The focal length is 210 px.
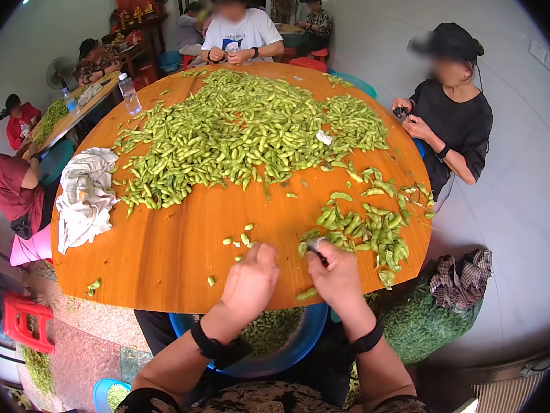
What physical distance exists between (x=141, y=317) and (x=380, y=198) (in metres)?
0.67

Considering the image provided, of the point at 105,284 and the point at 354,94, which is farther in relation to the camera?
the point at 354,94

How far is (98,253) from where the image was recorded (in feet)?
1.12

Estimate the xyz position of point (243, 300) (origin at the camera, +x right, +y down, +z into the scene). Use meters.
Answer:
(-0.044, 0.133, 0.275)

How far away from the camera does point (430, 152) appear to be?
68.1 centimetres

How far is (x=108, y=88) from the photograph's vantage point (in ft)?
3.03

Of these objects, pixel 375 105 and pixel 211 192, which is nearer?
pixel 211 192

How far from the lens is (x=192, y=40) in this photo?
1794mm

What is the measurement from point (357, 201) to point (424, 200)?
0.742ft

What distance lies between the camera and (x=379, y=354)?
0.24 m

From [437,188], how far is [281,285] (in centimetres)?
88.3

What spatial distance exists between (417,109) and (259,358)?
1147 mm

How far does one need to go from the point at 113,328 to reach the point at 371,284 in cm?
132.2

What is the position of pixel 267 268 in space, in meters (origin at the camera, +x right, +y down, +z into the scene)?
(-0.010, 0.087, 0.290)

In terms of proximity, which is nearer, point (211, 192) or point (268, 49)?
point (211, 192)

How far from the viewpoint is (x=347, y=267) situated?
27.8cm

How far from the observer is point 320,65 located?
1775 mm

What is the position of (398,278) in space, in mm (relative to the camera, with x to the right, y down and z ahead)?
(255, 147, 363)

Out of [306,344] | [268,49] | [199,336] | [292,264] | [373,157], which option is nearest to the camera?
[199,336]

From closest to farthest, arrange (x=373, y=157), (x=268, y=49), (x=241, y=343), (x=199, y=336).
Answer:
1. (x=199, y=336)
2. (x=241, y=343)
3. (x=373, y=157)
4. (x=268, y=49)

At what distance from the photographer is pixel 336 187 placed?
1.559 ft

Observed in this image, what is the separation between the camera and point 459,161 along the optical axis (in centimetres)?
54.8

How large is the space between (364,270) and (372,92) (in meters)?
1.64
